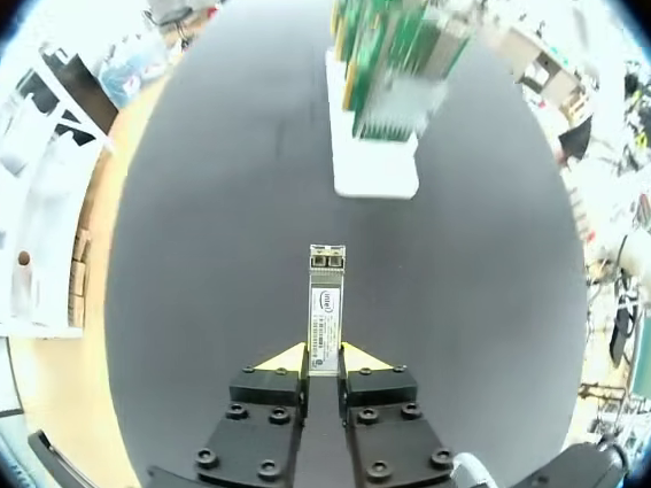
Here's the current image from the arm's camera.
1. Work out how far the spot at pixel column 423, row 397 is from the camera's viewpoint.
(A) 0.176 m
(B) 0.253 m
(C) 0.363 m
(A) 0.176 m
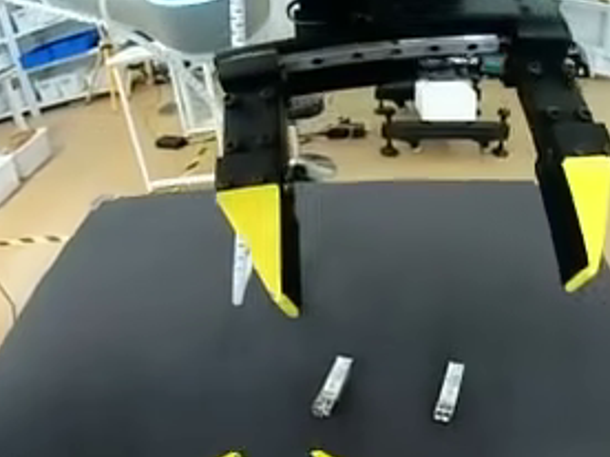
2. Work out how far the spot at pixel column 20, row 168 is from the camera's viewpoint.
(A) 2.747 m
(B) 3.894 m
(A) 2.747 m
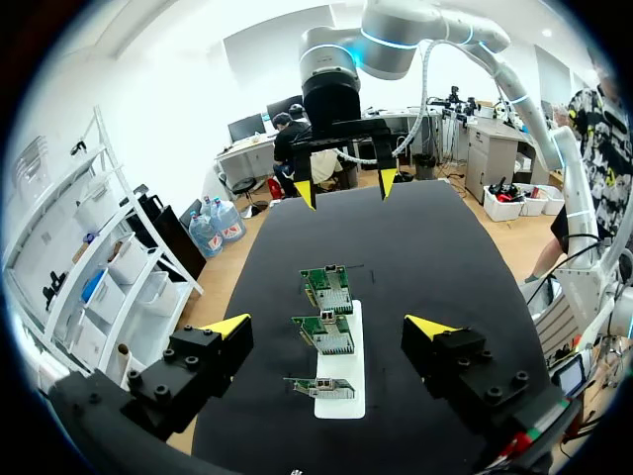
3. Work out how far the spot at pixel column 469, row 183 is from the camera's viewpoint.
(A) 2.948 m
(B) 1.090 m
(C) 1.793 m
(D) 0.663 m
(C) 1.793 m
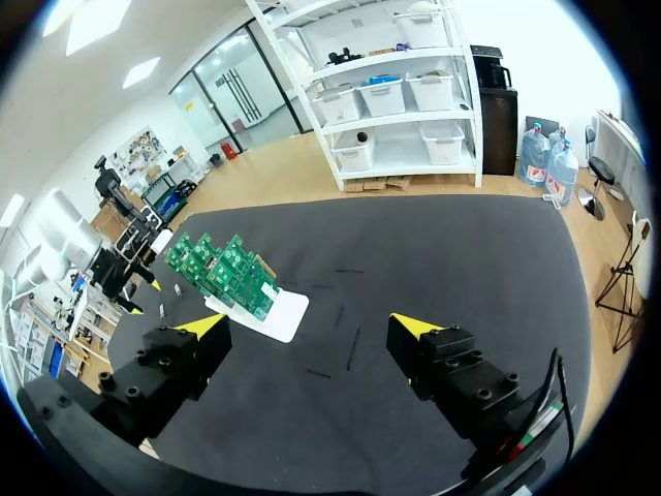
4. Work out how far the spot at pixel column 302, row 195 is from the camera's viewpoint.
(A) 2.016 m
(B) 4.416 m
(A) 2.016 m
